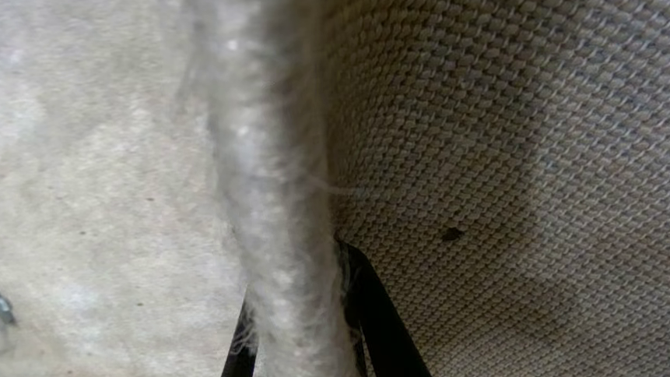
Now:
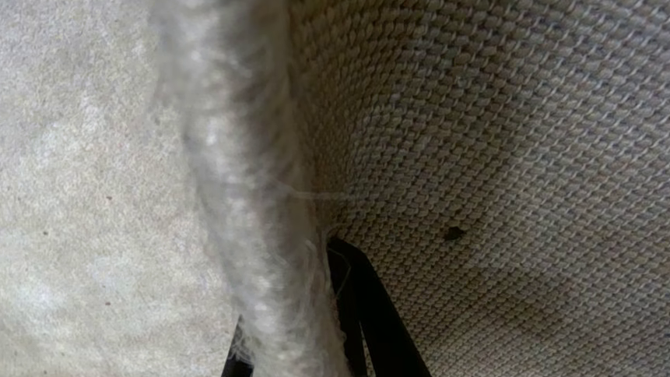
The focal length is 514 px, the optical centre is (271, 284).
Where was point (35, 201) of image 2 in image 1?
[75, 201]
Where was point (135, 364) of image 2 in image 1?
[162, 365]
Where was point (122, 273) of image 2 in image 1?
[157, 274]
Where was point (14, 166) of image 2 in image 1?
[57, 166]
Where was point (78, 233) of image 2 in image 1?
[116, 233]
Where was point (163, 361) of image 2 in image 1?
[191, 364]
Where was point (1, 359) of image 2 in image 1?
[26, 358]
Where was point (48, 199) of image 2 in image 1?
[89, 200]
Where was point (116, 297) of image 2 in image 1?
[149, 298]
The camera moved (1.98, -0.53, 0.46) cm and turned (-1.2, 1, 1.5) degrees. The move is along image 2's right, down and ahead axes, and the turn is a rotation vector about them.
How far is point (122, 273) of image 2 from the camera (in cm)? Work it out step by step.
In image 1: (157, 274)
Lens distortion: small
Without the rotation = (157, 274) rotated by (1.2, -1, -1.5) degrees = (147, 266)
Shift in x = 147 - 122 = 25 px
Pixels from centre = 147 - 271 = -124 px
Depth = (focal length * move right - pixels from centre * move ahead) / shift = (514 * 1.98 - (-124) * 0.46) / 25 = (1017.72 - (-57.04)) / 25 = 1074.76 / 25 = 43.0 cm
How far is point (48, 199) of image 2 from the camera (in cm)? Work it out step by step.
In image 1: (89, 200)
Lens distortion: small
Without the rotation = (89, 200) rotated by (1.2, -1, -1.5) degrees = (76, 193)
Shift in x = 76 - 48 = 28 px
Pixels from centre = 76 - 271 = -195 px
Depth = (focal length * move right - pixels from centre * move ahead) / shift = (514 * 1.98 - (-195) * 0.46) / 28 = (1017.72 - (-89.7)) / 28 = 1107.42 / 28 = 39.6 cm
